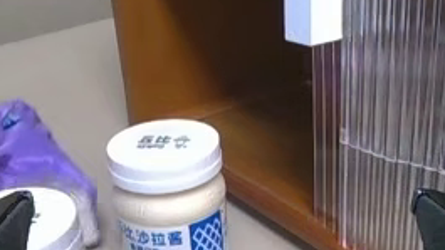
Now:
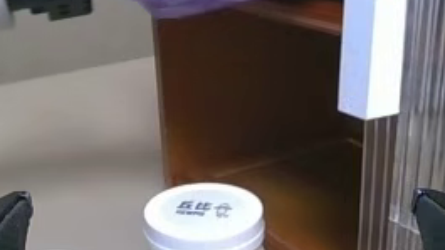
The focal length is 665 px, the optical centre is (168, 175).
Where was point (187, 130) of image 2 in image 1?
[149, 79]
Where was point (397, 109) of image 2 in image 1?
[340, 35]
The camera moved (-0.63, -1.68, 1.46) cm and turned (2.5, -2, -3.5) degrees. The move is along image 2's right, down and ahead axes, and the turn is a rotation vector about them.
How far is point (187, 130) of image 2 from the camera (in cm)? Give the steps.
Match in image 1: (149, 79)
Lens distortion: small
With the camera's turn undone = (149, 79) rotated by (-2.5, 2, 3.5) degrees = (177, 108)
Disparity in y = 108 - 130 = -22 px
Pixels from centre = 108 - 175 = -67 px
Depth = (focal length * move down - pixels from centre * move ahead) / disparity = (665 * (-1.68) - (-67) * 1.46) / (-22) = (-1117.2 - (-97.82)) / (-22) = -1019.38 / (-22) = 46.3 cm
